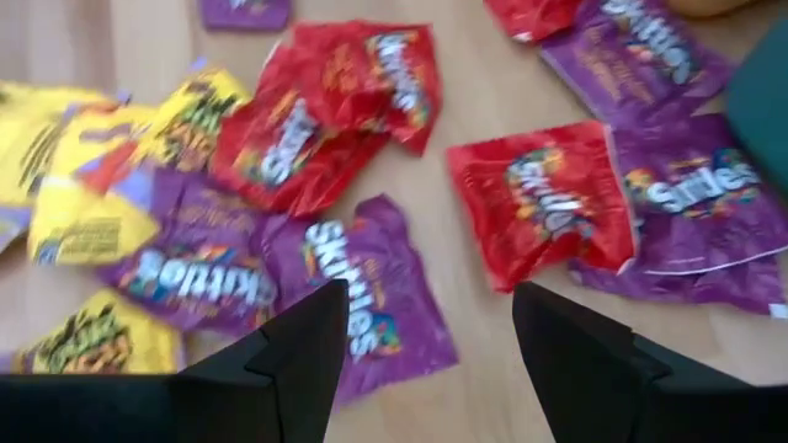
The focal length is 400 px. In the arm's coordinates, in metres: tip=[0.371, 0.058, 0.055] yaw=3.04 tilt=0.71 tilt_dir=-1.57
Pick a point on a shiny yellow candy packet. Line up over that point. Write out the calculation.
Shiny yellow candy packet: pixel (111, 340)
Where the gripper would land: (435, 318)
Offset right in the image ≈ -0.121 m
Offset up in the image ≈ -0.011 m
Image right, in the arm's axes = (cos(yaw), sin(yaw)) = (cos(3.04), sin(3.04)) = (-0.995, 0.101)
Image up, in the arm's axes = (-sin(yaw), cos(yaw)) = (-0.101, -0.995)
Move = offset right × image right + offset up × image up = -0.121 × (-0.995, 0.101) + (-0.011) × (-0.101, -0.995) = (0.122, -0.001) m
Target = tip + move = (0.371, 0.058) + (0.122, -0.001) = (0.493, 0.057) m
Length of the move = √(0.122² + (-0.001)²) = 0.122 m
Lined up before moving (within 0.02 m)? 0.122 ≥ 0.02, so no
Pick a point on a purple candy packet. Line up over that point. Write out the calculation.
Purple candy packet: pixel (709, 214)
Where the gripper would land: (435, 318)
Offset right in the image ≈ 0.113 m
Offset up in the image ≈ 0.041 m
Image right, in the arm's axes = (cos(yaw), sin(yaw)) = (cos(3.04), sin(3.04)) = (-0.995, 0.101)
Image up, in the arm's axes = (-sin(yaw), cos(yaw)) = (-0.101, -0.995)
Move = offset right × image right + offset up × image up = 0.113 × (-0.995, 0.101) + 0.041 × (-0.101, -0.995) = (-0.117, -0.029) m
Target = tip + move = (0.371, 0.058) + (-0.117, -0.029) = (0.254, 0.029) m
Length of the move = √((-0.117)² + (-0.029)²) = 0.121 m
Lined up before moving (within 0.02 m)? 0.121 ≥ 0.02, so no
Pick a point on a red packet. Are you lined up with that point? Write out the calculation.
Red packet: pixel (537, 185)
Where the gripper would land: (435, 318)
Offset right in the image ≈ 0.044 m
Offset up in the image ≈ 0.054 m
Image right, in the arm's axes = (cos(yaw), sin(yaw)) = (cos(3.04), sin(3.04)) = (-0.995, 0.101)
Image up, in the arm's axes = (-sin(yaw), cos(yaw)) = (-0.101, -0.995)
Move = offset right × image right + offset up × image up = 0.044 × (-0.995, 0.101) + 0.054 × (-0.101, -0.995) = (-0.049, -0.049) m
Target = tip + move = (0.371, 0.058) + (-0.049, -0.049) = (0.322, 0.009) m
Length of the move = √((-0.049)² + (-0.049)²) = 0.069 m
Lined up (within 0.02 m)? 0.069 ≥ 0.02, so no
